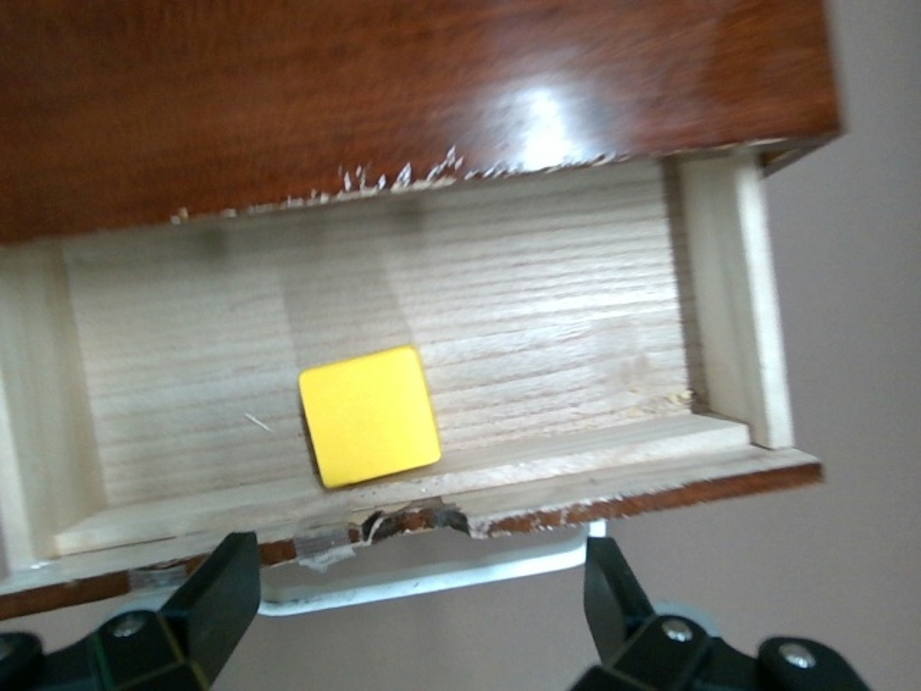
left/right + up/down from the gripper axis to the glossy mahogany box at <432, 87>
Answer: right by 1 mm, up by 143 mm
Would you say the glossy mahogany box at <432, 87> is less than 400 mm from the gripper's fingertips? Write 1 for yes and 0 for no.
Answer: 1
